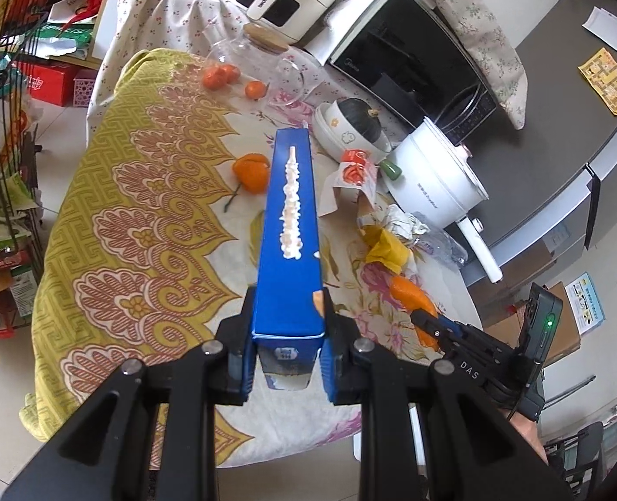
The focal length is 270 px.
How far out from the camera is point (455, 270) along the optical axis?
61.2 cm

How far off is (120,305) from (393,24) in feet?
2.03

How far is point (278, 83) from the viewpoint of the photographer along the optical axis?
0.50m

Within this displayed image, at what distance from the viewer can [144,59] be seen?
0.29 metres

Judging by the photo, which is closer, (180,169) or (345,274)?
(180,169)

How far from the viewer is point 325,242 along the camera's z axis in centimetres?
34.0

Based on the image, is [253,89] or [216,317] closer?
[216,317]

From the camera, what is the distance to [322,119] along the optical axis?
435 mm

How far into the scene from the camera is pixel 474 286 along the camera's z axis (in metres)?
0.72

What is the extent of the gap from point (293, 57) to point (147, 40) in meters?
0.32

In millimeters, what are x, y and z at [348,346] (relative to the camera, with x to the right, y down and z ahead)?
(13, 31, 81)

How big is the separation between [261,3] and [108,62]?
0.33 m

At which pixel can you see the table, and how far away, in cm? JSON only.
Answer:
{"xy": [123, 215], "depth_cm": 18.5}

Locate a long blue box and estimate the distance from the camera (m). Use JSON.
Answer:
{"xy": [287, 233], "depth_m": 0.115}

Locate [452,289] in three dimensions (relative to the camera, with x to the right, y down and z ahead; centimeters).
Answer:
(32.4, 9.3, 53.7)

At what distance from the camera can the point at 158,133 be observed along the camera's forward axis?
250mm

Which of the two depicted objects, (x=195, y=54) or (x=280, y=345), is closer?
(x=280, y=345)

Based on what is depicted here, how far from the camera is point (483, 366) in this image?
175 mm

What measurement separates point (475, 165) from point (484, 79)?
0.34 metres
